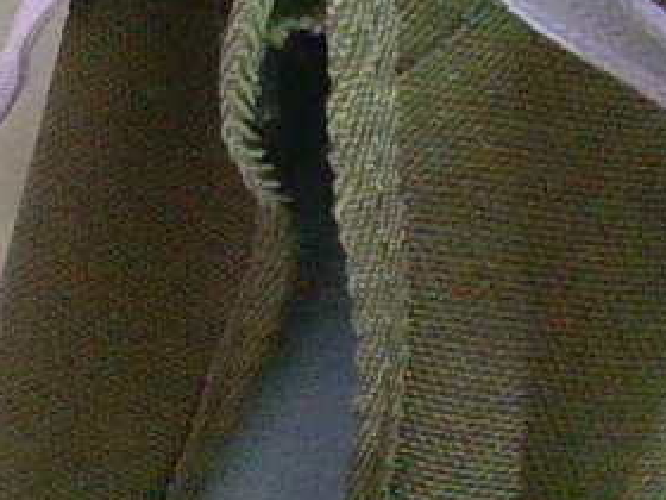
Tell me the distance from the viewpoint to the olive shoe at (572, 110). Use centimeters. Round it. 9 cm
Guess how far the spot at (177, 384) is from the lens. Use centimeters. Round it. 10 cm
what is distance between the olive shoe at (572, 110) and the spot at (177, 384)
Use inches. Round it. 2 in
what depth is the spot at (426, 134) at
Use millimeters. 82 mm
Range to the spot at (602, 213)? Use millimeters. 89 mm
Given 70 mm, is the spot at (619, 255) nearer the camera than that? no
